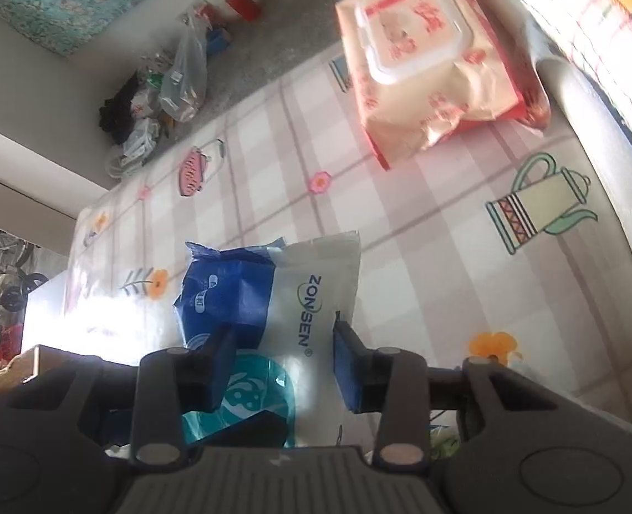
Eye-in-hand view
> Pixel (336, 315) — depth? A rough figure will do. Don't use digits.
Thirteen centimetres.
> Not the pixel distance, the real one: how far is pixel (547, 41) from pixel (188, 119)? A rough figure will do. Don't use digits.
One hundred forty-three centimetres.
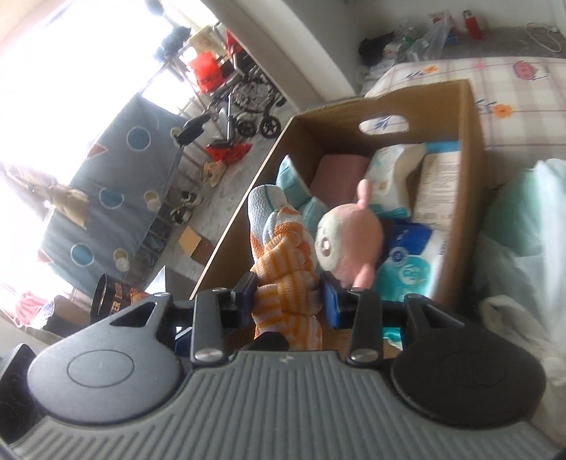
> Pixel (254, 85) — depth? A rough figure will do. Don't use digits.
One hundred seventy-four centimetres.
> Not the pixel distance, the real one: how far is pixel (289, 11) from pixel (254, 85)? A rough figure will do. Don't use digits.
Sixty-seven centimetres.
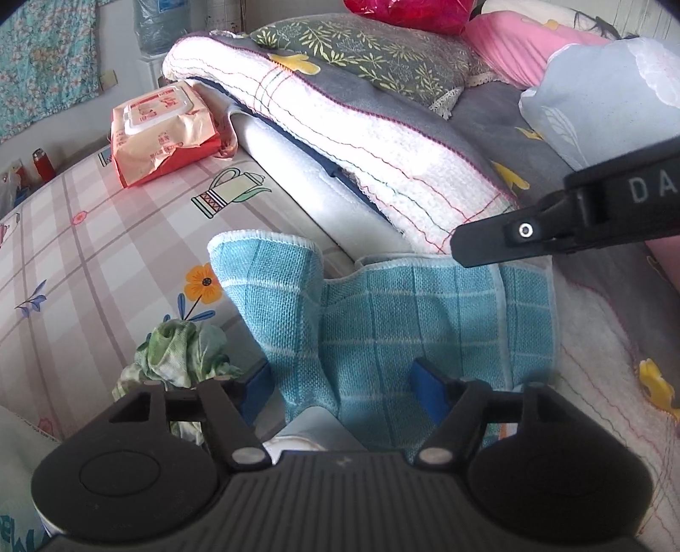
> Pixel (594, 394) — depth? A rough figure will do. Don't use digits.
Fourteen centimetres.
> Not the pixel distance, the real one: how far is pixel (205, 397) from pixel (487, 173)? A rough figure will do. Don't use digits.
Twenty-one centimetres.
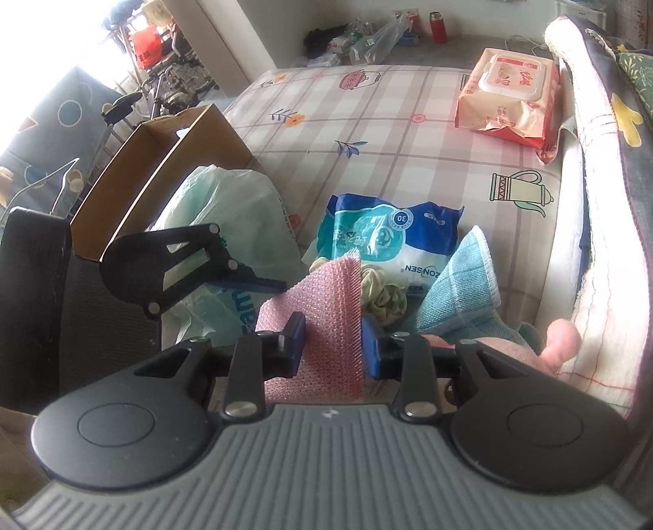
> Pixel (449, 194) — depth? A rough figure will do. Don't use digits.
Thirty centimetres.
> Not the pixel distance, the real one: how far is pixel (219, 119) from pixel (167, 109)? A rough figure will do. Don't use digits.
Two hundred eight centimetres.
